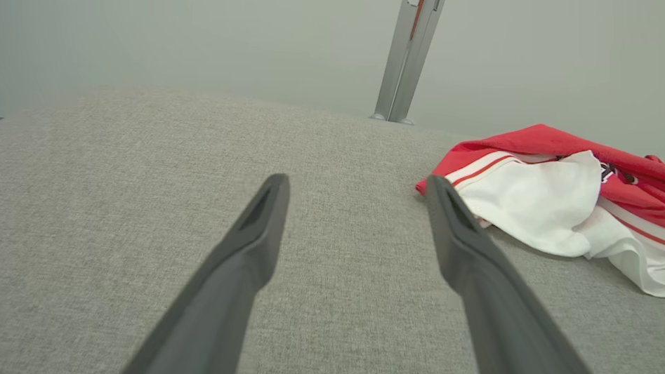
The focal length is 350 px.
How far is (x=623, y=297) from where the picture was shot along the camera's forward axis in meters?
0.238

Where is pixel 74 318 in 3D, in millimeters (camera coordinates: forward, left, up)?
(175, 129, -66)

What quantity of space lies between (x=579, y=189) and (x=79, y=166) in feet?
1.290

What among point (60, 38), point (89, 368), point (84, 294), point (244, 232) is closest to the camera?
point (244, 232)

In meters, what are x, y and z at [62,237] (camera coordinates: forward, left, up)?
(0.210, 0.163, -0.031)

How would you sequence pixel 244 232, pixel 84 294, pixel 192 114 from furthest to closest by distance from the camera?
1. pixel 192 114
2. pixel 84 294
3. pixel 244 232

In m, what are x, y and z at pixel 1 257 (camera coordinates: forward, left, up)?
(0.196, 0.188, -0.040)

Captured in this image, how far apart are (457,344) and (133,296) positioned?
0.179 meters

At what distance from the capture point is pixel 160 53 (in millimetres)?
677

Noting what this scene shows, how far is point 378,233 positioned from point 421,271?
0.131 feet

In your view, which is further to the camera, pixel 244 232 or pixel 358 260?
pixel 358 260

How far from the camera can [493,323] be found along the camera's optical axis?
6.5 cm

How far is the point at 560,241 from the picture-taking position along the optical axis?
0.258 m

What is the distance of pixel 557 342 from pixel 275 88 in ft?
2.329

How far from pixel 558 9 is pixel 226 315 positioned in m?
0.768

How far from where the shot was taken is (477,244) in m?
0.078

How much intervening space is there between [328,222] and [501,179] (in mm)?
156

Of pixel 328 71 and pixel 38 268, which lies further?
pixel 328 71

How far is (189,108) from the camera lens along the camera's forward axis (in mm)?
364

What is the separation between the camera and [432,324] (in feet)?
0.657

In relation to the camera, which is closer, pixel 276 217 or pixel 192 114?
pixel 276 217

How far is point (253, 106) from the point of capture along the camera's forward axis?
39.9 cm

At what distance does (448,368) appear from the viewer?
0.601 feet
